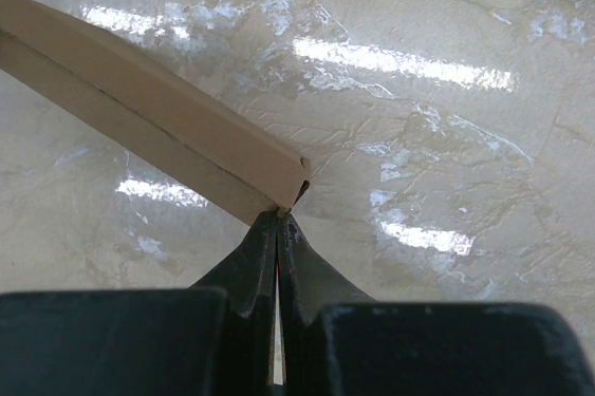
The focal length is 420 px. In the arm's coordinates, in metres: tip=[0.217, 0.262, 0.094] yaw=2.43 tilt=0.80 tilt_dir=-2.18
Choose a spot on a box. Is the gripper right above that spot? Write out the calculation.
Box: at (72, 60)
Spot straight below the gripper: (294, 192)
Gap right in the picture ≈ -0.070 m
Gap up in the picture ≈ 0.056 m
Picture right, in the arm's axes = (cos(yaw), sin(yaw)) = (cos(2.43), sin(2.43)) = (-0.757, 0.653)
Picture up, in the arm's axes = (-sin(yaw), cos(yaw)) = (-0.653, -0.757)
Move = gap right * picture right + gap up * picture up = -0.070 * (-0.757, 0.653) + 0.056 * (-0.653, -0.757) = (0.016, -0.088) m
New position = tip + move = (0.217, 0.262) + (0.016, -0.088) = (0.233, 0.174) m
Length of the move = sqrt(0.016^2 + (-0.088)^2) = 0.089 m
Lined up (within 0.02 m)? 0.089 >= 0.02, so no
